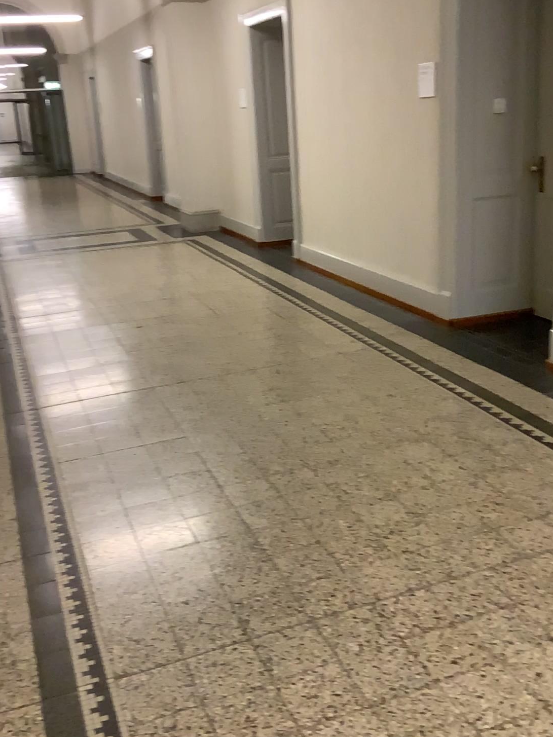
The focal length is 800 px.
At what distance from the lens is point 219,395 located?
4.43 m

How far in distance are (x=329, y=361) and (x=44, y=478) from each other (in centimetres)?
188

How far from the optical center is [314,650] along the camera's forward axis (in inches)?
94.2

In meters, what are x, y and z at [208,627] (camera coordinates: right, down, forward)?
(-0.21, 0.79, 2.53)

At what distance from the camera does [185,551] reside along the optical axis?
2.96 m

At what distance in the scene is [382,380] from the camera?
4.48m

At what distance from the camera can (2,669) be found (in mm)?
2406

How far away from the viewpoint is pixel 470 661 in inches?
90.5

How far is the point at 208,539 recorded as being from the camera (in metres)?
3.03

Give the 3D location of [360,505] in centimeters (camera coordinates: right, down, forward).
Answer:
(33, 54, 320)

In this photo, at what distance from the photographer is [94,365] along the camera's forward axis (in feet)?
16.4

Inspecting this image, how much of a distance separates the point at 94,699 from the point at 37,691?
0.58 ft

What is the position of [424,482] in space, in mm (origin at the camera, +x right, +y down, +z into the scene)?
(613, 471, 3339)

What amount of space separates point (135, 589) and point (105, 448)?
4.02ft

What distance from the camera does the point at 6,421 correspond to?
14.0 ft
